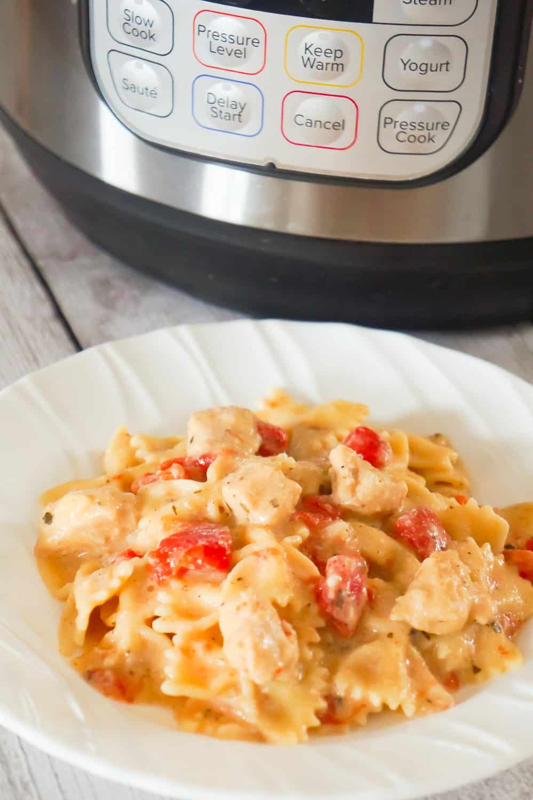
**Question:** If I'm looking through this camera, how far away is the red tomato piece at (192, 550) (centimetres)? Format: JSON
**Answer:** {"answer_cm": 45.3}

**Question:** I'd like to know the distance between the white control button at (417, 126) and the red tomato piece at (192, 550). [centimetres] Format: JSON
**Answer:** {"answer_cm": 17.3}

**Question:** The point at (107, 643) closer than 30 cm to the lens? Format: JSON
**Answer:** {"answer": false}

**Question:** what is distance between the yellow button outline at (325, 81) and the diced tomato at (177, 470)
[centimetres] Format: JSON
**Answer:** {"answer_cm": 14.3}

